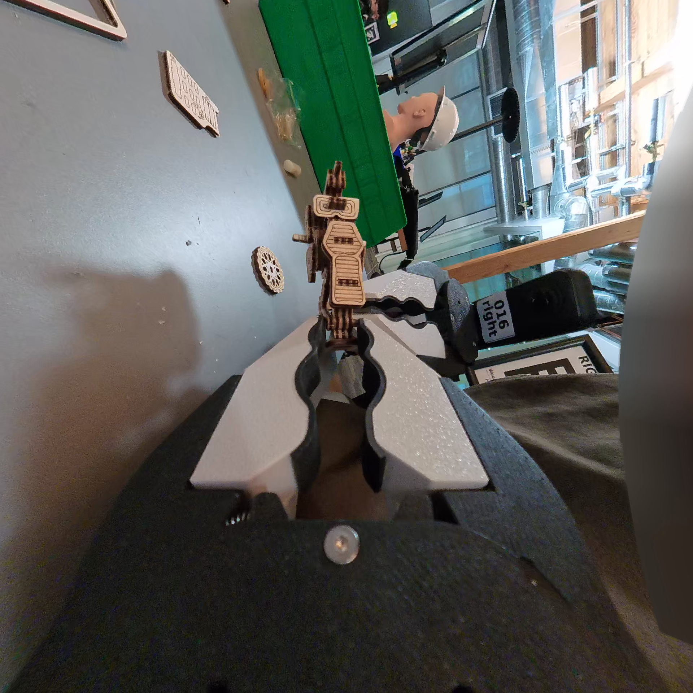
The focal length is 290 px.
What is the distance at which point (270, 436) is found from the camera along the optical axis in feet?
0.242

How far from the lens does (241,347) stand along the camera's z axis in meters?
0.160

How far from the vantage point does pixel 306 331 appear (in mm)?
117

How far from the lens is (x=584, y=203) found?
3.259 metres

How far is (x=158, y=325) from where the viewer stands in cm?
11.4

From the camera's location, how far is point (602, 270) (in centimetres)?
290.3

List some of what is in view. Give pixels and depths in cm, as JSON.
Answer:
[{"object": "green box", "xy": [337, 112], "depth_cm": 35.0}, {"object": "half-built wooden model", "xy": [343, 258], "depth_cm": 13.1}, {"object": "loose wheel", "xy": [268, 269], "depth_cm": 20.2}, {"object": "plastic bag", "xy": [283, 108], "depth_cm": 28.9}]

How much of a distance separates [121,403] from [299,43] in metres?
0.425

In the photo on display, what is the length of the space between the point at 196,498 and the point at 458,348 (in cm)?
20.7

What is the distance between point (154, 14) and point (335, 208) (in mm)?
138

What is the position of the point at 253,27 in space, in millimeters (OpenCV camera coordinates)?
(-92, -313, 286)

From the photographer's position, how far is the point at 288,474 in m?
0.067

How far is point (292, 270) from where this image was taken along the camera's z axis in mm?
250

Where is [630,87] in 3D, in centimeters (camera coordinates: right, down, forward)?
(258.2, -235.3, 264.1)

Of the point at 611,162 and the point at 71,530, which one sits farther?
the point at 611,162

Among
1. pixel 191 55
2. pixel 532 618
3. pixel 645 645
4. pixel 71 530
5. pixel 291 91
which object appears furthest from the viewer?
pixel 291 91

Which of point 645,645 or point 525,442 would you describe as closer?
point 645,645

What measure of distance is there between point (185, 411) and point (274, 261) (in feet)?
0.439
